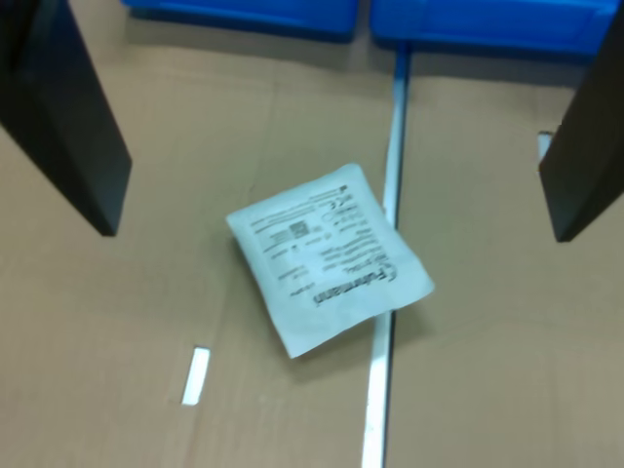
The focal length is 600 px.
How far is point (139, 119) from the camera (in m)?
0.356
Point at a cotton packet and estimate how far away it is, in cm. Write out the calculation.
Pixel: (330, 257)
Edges: (259, 287), (391, 226)
Apparent size = √((391 − 259)² + (287 − 226)²) = 145 px
Real size ≈ 7.0 cm
Distance = focal length × real size ÷ apparent size = 600 × 7.0 ÷ 145 = 29.0 cm
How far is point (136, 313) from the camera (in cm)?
29.6
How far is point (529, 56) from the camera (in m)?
0.382
